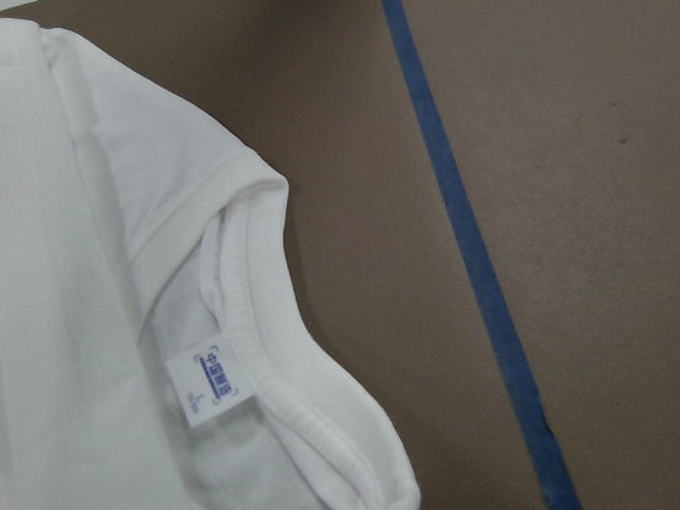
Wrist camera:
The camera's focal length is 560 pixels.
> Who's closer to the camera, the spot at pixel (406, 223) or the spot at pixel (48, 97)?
the spot at pixel (406, 223)
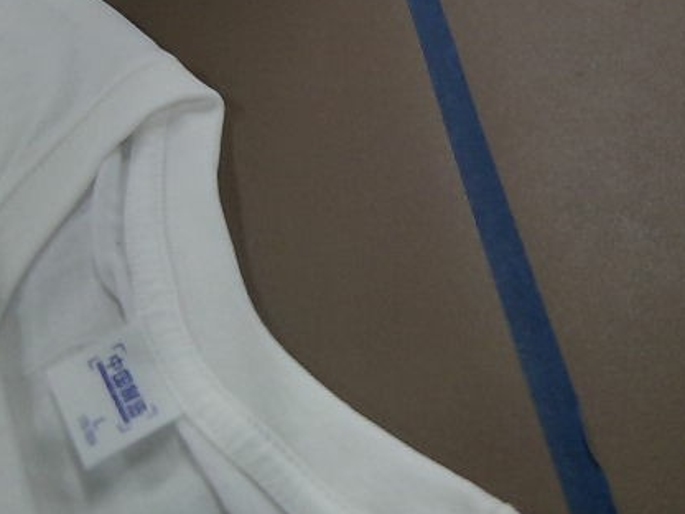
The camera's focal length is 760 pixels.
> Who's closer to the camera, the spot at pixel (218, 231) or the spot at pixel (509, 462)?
the spot at pixel (509, 462)
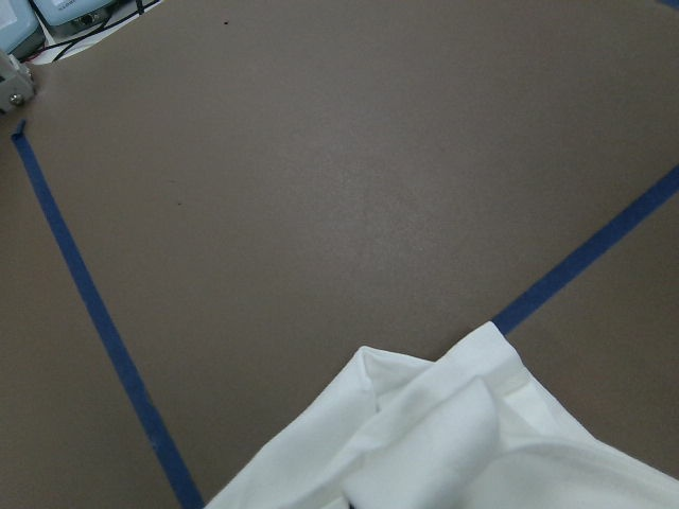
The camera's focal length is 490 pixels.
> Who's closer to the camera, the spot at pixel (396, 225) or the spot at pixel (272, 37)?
the spot at pixel (396, 225)
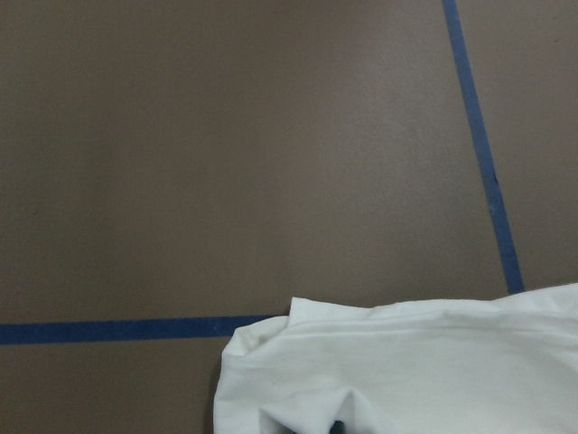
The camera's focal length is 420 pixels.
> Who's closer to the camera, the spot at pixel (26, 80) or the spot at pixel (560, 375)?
the spot at pixel (560, 375)
